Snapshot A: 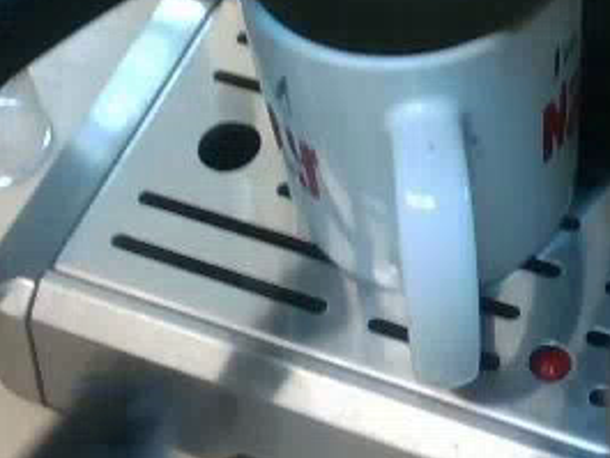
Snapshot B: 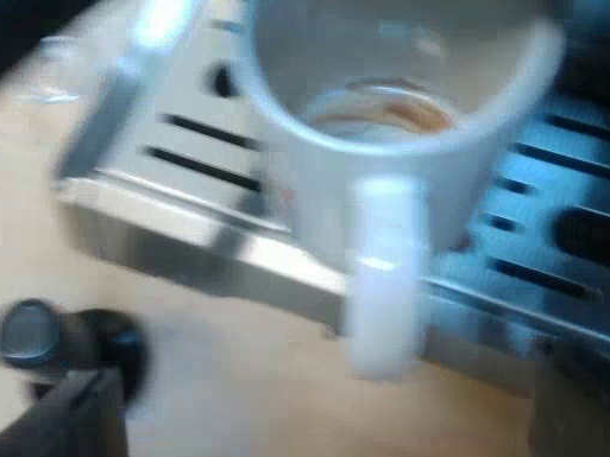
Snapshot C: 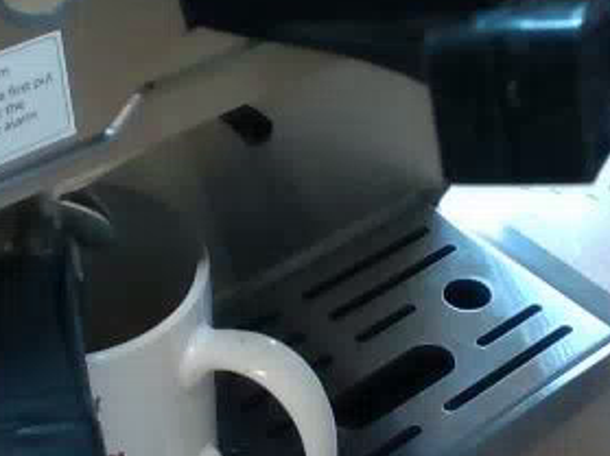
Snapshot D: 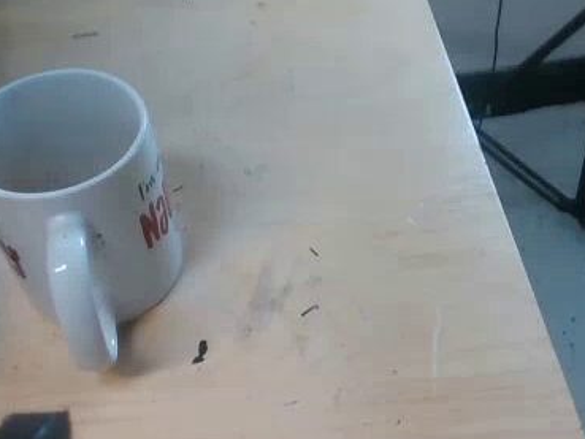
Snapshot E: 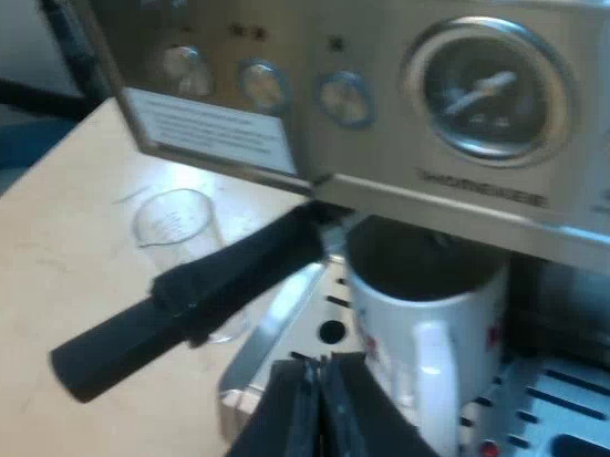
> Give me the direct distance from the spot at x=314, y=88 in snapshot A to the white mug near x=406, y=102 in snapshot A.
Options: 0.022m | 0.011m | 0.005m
0.022m
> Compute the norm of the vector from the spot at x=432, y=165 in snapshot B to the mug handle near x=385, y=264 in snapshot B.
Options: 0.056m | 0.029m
0.029m
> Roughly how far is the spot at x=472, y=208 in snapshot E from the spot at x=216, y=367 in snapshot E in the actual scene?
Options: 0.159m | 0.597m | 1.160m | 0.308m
0.308m
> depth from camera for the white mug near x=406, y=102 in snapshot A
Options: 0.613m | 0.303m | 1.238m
0.303m
